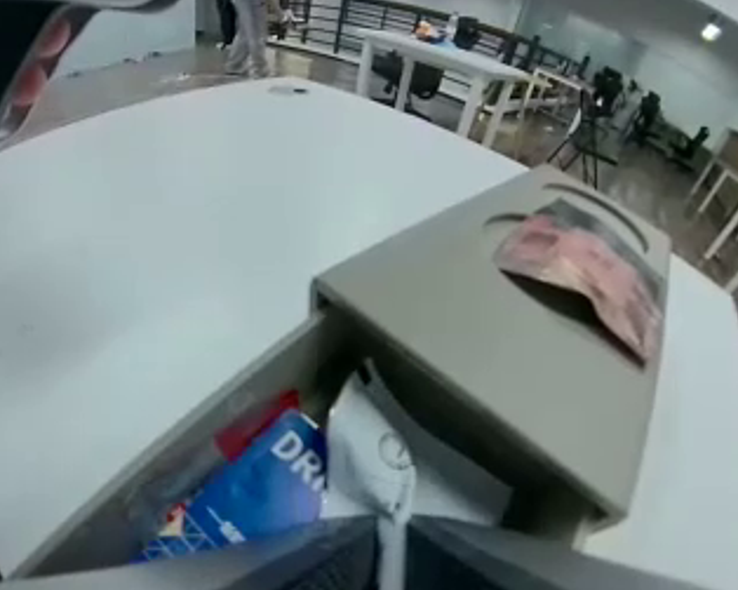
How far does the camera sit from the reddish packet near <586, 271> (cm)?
Approximately 13.2 centimetres.
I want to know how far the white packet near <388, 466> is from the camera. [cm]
Approximately 10.5 centimetres.
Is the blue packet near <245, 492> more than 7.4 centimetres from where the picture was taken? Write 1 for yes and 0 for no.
1
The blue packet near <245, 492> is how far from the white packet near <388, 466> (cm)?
Approximately 4.6 centimetres.
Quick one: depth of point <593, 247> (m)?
Approximately 0.147 metres.
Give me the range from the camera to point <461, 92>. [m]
Approximately 4.028 metres.
